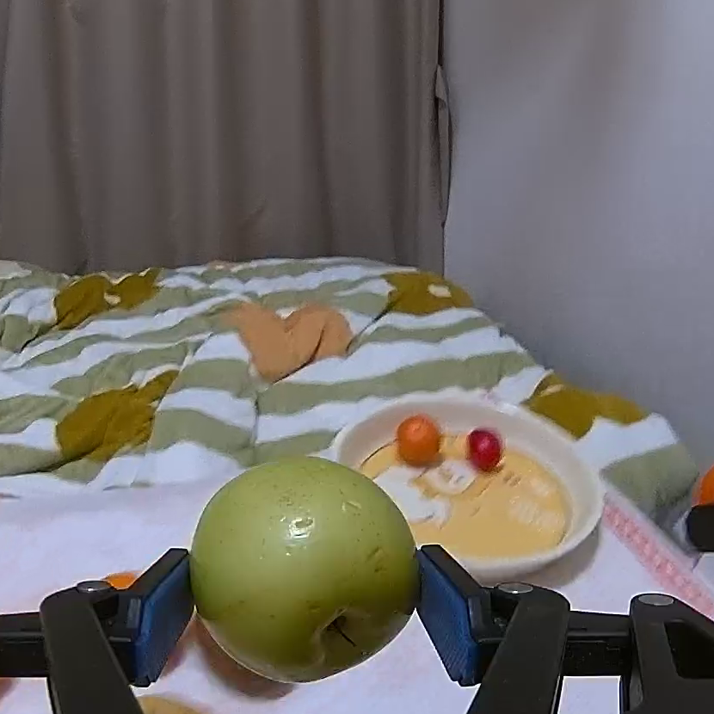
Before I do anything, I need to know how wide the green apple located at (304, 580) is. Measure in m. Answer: roughly 0.050 m
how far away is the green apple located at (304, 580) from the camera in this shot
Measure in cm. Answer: roughly 12.5 cm
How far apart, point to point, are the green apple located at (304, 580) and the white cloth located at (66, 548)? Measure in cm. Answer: roughly 33.7 cm
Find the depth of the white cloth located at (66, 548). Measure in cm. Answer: roughly 41.3 cm
